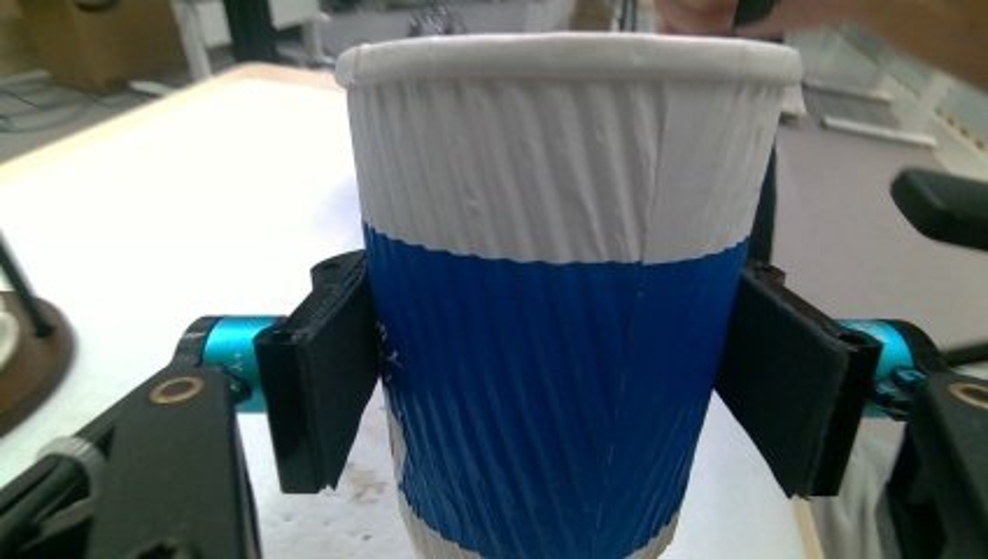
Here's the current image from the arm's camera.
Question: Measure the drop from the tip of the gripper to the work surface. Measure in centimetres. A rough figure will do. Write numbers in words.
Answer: twelve centimetres

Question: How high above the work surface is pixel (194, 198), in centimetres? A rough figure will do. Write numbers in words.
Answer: zero centimetres

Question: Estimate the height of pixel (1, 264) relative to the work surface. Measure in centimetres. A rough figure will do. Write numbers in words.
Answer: five centimetres

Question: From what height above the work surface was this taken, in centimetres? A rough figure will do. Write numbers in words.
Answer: nineteen centimetres

